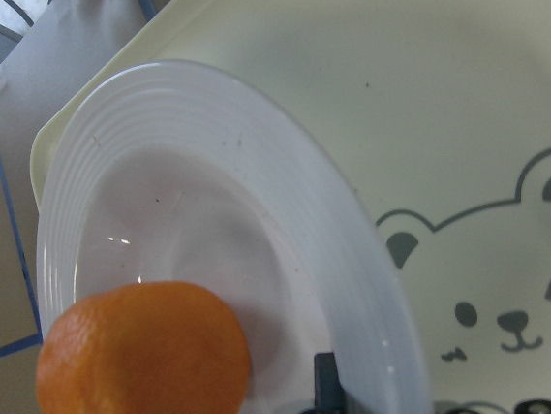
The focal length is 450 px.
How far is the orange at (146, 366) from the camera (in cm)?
15.8
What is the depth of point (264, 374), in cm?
18.3
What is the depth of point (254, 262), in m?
0.17
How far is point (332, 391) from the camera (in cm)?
13.0
